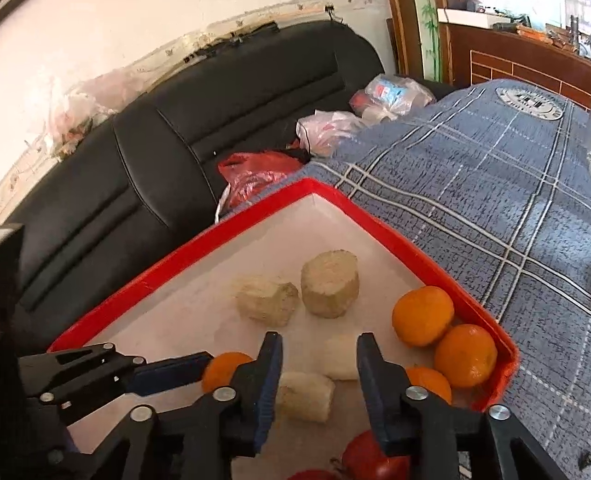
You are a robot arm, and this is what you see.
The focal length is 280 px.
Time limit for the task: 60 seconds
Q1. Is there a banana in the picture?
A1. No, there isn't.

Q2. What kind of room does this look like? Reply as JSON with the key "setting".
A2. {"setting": "living room"}

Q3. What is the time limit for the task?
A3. 60 seconds

Q4. Estimate the camera's range to pixel x=454, y=355.
A4. Approx. 4.4 inches

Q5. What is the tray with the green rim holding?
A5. The tray's rim is red, not green, and it holds orange fruits, pale chunks and red items.

Q6. Looking at this photo, what's the depth of the blue plaid cloth at x=471, y=209?
A6. Approx. 7.4 inches

